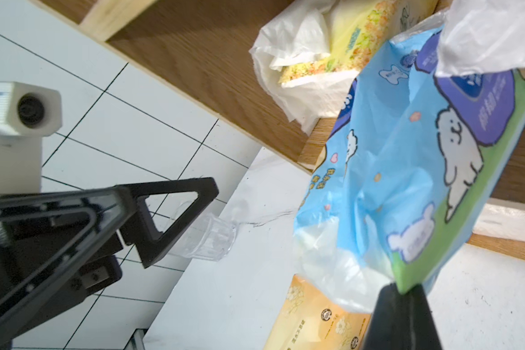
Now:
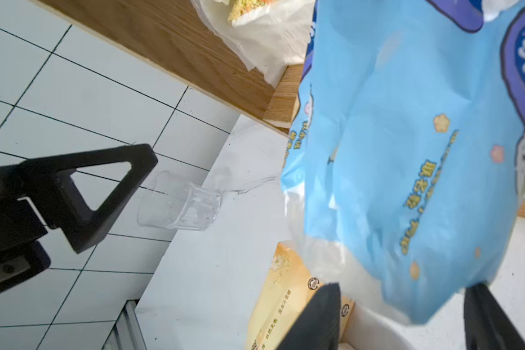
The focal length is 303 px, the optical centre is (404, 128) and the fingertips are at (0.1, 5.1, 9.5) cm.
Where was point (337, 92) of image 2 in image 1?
[367, 152]
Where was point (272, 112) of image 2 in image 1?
[306, 157]
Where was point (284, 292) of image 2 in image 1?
[299, 322]
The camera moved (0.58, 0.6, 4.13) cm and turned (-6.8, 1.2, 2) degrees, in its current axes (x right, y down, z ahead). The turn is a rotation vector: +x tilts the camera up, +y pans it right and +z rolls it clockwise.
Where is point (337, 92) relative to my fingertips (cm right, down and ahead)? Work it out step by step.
Match in image 1: (367, 152)
Lens distortion: small
Corrected for the turn = (367, 152) rotated by (6.8, -1.2, -2) degrees = (361, 117)
Disparity in y = 117 − 92 = 25 px
Pixels from centre = 117 − 128 = -11 px
Depth = (focal length × move down − pixels from centre × move ahead) / disparity = (303 × 0.6 − (-11) × 4.13) / 25 = (181.8 − (-45.43)) / 25 = 227.23 / 25 = 9.1 cm
Right of the camera = (x − centre x) × depth / focal length = (337 − 404) × 9.1 / 303 = -2.0 cm
Down from the camera = (y − centre y) × depth / focal length = (92 − 128) × 9.1 / 303 = -1.1 cm
Offset = (right, down, depth) − fingertips = (-2.0, -1.1, 9.1) − (0.1, 5.1, 9.5) = (-2.1, -6.2, -0.4) cm
Between the fingers? no
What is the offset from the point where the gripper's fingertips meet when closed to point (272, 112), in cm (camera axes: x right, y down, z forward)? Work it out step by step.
Match in image 1: (306, 157)
Lens distortion: small
Corrected for the turn = (306, 157) rotated by (6.8, -1.2, -2) degrees = (300, 125)
Disparity in x = 300 − 272 = 28 px
Pixels from centre = 300 − 404 = -104 px
Depth = (focal length × move right − pixels from centre × move ahead) / disparity = (303 × 0.58 − (-104) × 4.13) / 28 = (175.74 − (-429.52)) / 28 = 605.26 / 28 = 21.6 cm
Right of the camera = (x − centre x) × depth / focal length = (272 − 404) × 21.6 / 303 = -9.4 cm
Down from the camera = (y − centre y) × depth / focal length = (112 − 128) × 21.6 / 303 = -1.1 cm
Offset = (right, down, depth) − fingertips = (-9.4, -1.1, 21.6) − (0.1, 5.1, 9.5) = (-9.5, -6.2, 12.1) cm
Between the fingers? no
